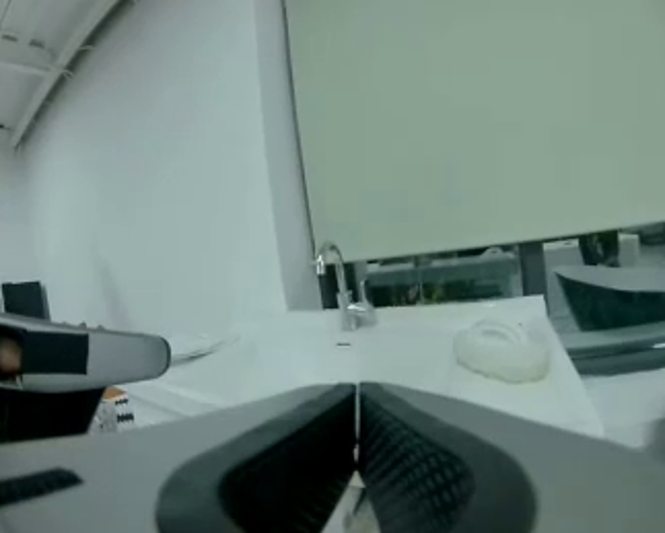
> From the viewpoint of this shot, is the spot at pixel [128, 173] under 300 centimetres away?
Yes
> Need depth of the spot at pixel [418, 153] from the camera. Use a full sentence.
From the viewpoint of this photo, the spot at pixel [418, 153] is 92.1 centimetres away.
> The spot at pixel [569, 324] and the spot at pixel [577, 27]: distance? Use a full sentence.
As the crow flies, the spot at pixel [569, 324] to the spot at pixel [577, 27] is 139.8 centimetres.
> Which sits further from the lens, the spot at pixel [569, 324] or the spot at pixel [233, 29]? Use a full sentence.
Of the spot at pixel [233, 29] and the spot at pixel [569, 324], the one sitting further away is the spot at pixel [569, 324].
